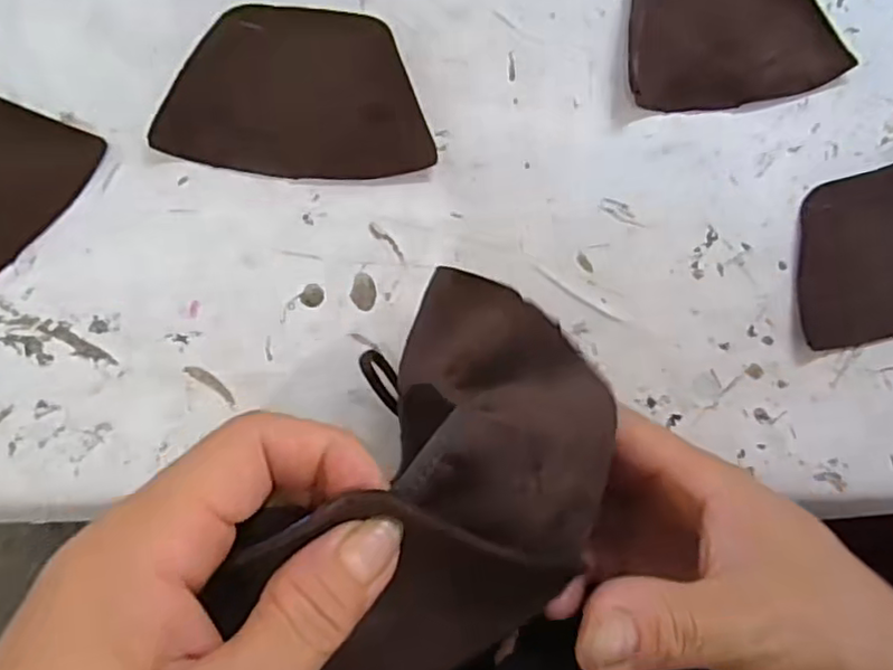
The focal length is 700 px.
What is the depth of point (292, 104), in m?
0.288
